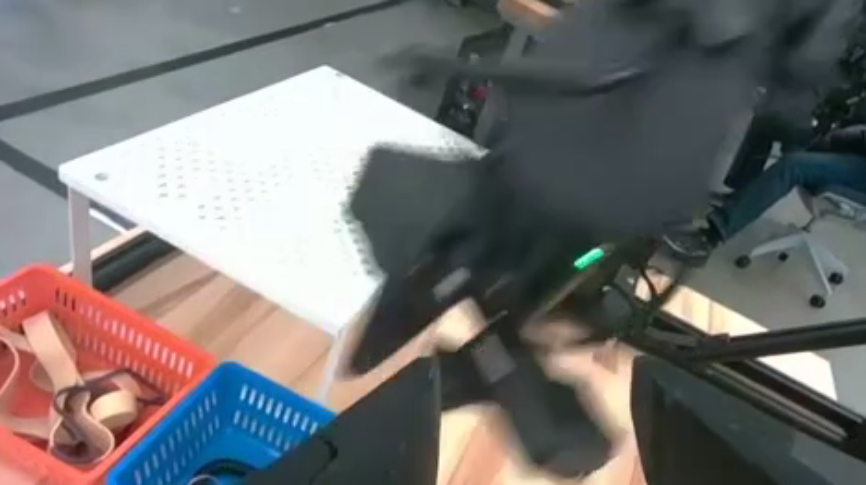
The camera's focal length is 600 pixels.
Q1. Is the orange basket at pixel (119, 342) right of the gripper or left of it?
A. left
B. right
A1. A

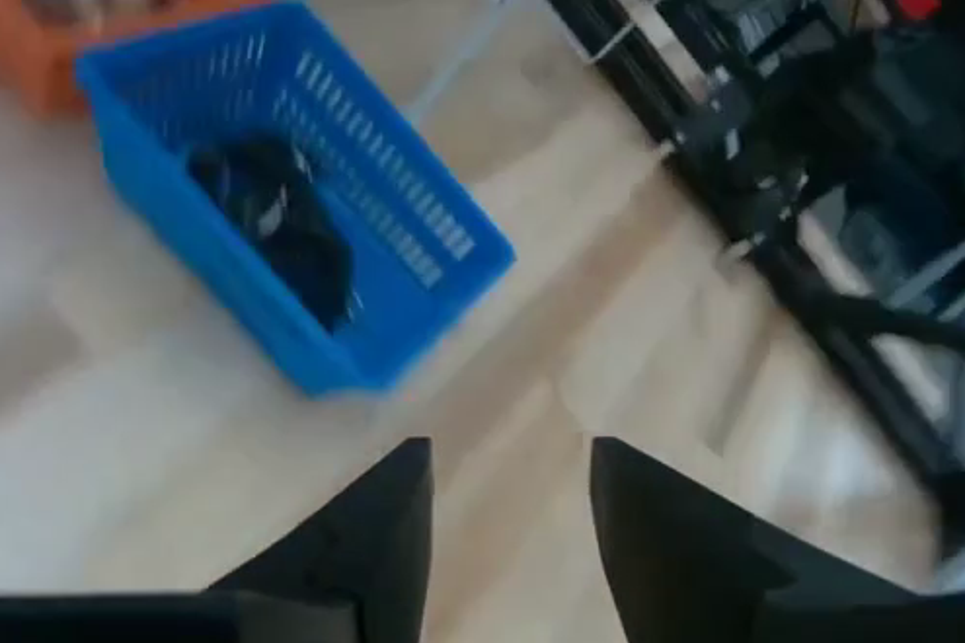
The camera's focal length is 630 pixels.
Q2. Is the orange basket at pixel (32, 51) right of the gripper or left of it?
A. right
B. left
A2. B

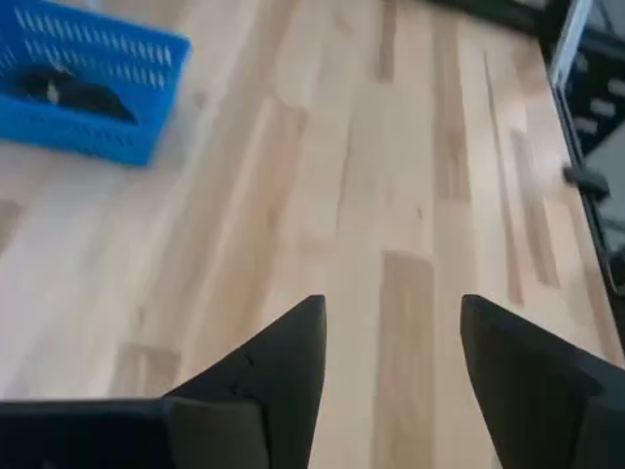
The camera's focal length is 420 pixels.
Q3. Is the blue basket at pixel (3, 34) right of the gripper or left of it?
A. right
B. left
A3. B

